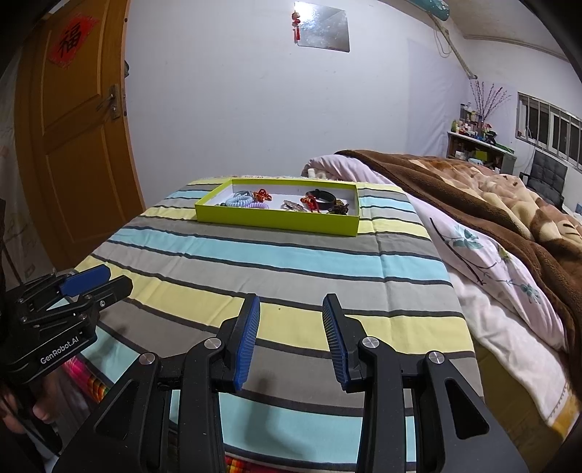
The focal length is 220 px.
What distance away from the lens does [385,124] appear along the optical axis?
4.972ft

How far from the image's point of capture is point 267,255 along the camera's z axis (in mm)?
298

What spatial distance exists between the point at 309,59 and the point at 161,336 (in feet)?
5.33

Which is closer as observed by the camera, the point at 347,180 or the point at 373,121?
the point at 347,180

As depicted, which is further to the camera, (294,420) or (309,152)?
(309,152)

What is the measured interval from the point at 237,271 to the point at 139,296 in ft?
0.44

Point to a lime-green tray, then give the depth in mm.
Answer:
(276, 220), 346 mm

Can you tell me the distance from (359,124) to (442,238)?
54.13 inches

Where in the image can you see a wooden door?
(73, 146)

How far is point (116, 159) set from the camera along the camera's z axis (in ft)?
2.67

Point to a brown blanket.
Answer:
(473, 189)

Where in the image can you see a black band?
(322, 195)

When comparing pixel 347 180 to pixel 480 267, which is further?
pixel 347 180

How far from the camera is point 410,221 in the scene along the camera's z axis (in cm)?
36.3

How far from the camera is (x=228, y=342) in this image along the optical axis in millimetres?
80

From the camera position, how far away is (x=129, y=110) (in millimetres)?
937

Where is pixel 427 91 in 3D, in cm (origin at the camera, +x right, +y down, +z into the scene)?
(128.6, -142.5, 142.1)

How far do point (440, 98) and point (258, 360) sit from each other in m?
2.55

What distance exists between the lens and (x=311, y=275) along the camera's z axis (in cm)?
26.2

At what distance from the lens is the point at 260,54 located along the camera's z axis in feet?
3.31

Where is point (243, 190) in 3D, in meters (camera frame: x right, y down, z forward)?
(-0.104, -0.124, 0.496)

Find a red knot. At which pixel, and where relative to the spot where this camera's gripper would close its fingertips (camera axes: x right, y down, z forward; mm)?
[263, 195], offset (-53, -133, 308)
